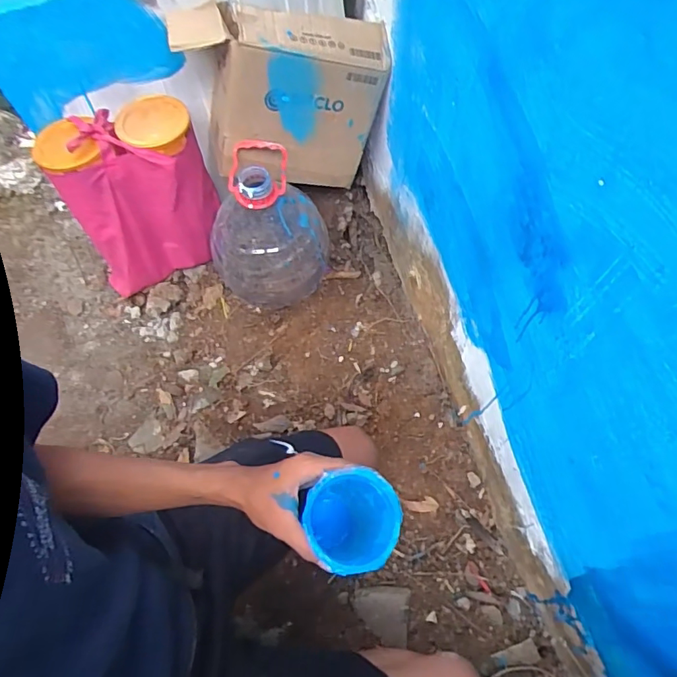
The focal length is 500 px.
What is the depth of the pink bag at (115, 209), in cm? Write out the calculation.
Edge pixels: (98, 110), (171, 274)
True span ~ 35.8 cm
Span in the image = sqrt((171 - 98)**2 + (274 - 110)**2) = 180 px
Depth = focal length * true span / span in the image = 500 * 35.8 / 180 = 99.4 cm
